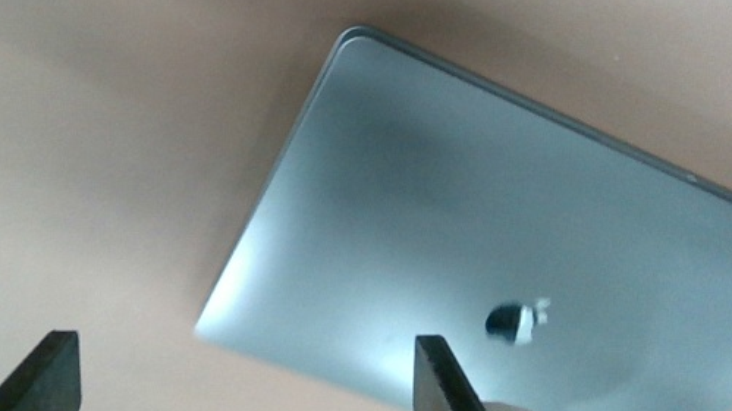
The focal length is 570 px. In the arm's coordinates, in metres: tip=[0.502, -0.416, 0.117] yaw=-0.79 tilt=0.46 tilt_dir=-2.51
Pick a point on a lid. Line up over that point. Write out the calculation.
Lid: pixel (471, 242)
Spot straight below the gripper: (280, 124)
Offset right in the picture ≈ 0.097 m
Offset up in the picture ≈ -0.064 m
Picture right, in the arm's axes = (cos(yaw), sin(yaw)) = (cos(-0.79), sin(-0.79)) = (0.704, -0.710)
Picture up, in the arm's axes = (-sin(yaw), cos(yaw)) = (0.710, 0.704)
Move = offset right · picture right + offset up · picture up = 0.097 · (0.704, -0.710) + (-0.064) · (0.710, 0.704) = (0.023, -0.114) m
New position = tip + move = (0.502, -0.416) + (0.023, -0.114) = (0.525, -0.530) m
Distance to move = √(0.023² + (-0.114)²) = 0.116 m
Lined up before the move (within 0.02 m)? 0.116 ≥ 0.02, so no
